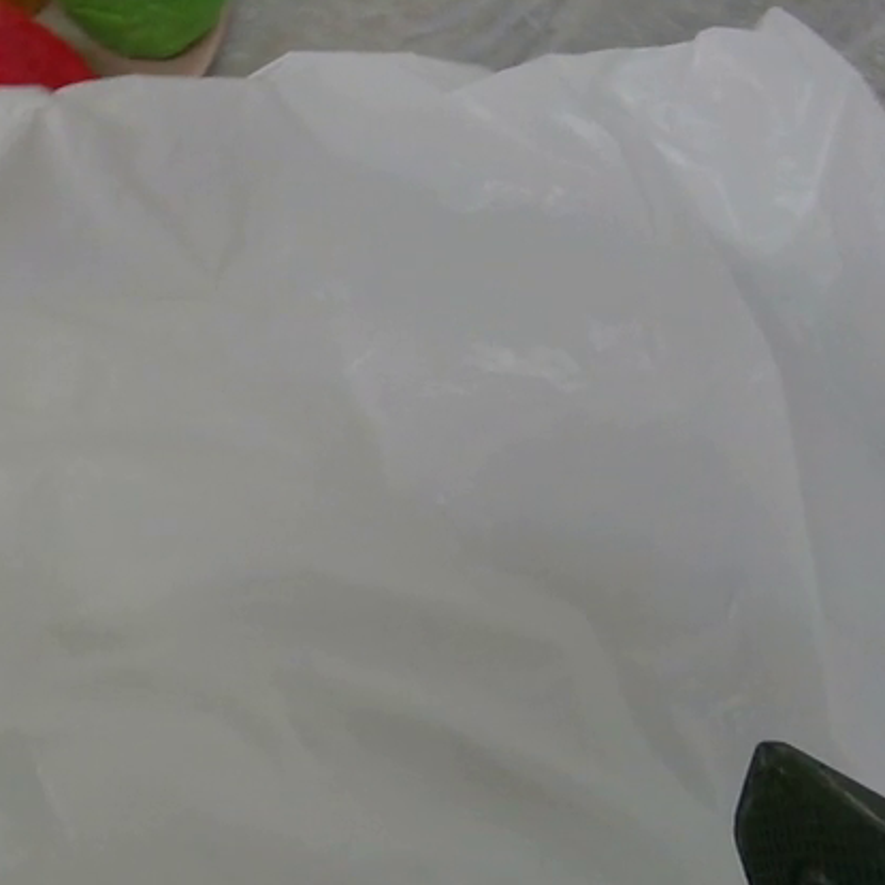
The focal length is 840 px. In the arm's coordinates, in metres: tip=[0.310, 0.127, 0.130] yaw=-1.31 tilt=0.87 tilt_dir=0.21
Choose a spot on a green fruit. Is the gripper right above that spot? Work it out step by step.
Green fruit: at (135, 13)
Spot straight below the gripper: (305, 823)
Gap right in the picture ≈ -0.059 m
Gap up in the picture ≈ 0.241 m
Picture right, in the arm's axes = (cos(yaw), sin(yaw)) = (cos(-1.31), sin(-1.31)) = (0.258, -0.966)
Picture up, in the arm's axes = (-sin(yaw), cos(yaw)) = (0.966, 0.258)
Move = gap right · picture right + gap up · picture up = -0.059 · (0.258, -0.966) + 0.241 · (0.966, 0.258) = (0.218, 0.119) m
Goal = tip + move = (0.310, 0.127) + (0.218, 0.119) = (0.528, 0.246) m
Distance to move = √(0.218² + 0.119²) = 0.248 m
Lined up (within 0.02 m)? 0.248 ≥ 0.02, so no
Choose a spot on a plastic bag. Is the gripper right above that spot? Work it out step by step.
Plastic bag: at (340, 478)
Spot straight below the gripper: (305, 823)
Gap right in the picture ≈ 0.008 m
Gap up in the picture ≈ 0.093 m
Picture right, in the arm's axes = (cos(yaw), sin(yaw)) = (cos(-1.31), sin(-1.31)) = (0.258, -0.966)
Picture up, in the arm's axes = (-sin(yaw), cos(yaw)) = (0.966, 0.258)
Move = gap right · picture right + gap up · picture up = 0.008 · (0.258, -0.966) + 0.093 · (0.966, 0.258) = (0.092, 0.016) m
Goal = tip + move = (0.310, 0.127) + (0.092, 0.016) = (0.402, 0.143) m
Distance to move = √(0.092² + 0.016²) = 0.093 m
Lined up (within 0.02 m)? 0.093 ≥ 0.02, so no
